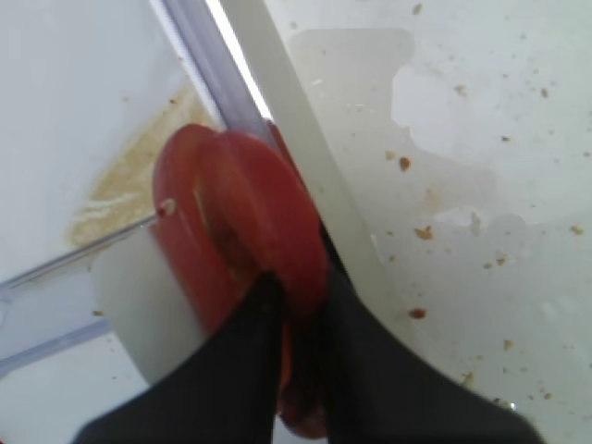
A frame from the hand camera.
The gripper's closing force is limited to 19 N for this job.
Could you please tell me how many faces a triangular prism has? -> A triangular prism has five faces.
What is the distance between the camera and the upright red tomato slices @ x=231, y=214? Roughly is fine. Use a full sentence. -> The z-distance from the camera to the upright red tomato slices @ x=231, y=214 is 11 cm.
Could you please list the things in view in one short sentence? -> There are red, rounded slices that look like tomato, a pale holder around them, a light surface with brown specks, and dark gripper fingers.
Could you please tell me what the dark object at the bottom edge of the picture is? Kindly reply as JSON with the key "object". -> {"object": "robot gripper"}
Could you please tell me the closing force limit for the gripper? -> 19 N
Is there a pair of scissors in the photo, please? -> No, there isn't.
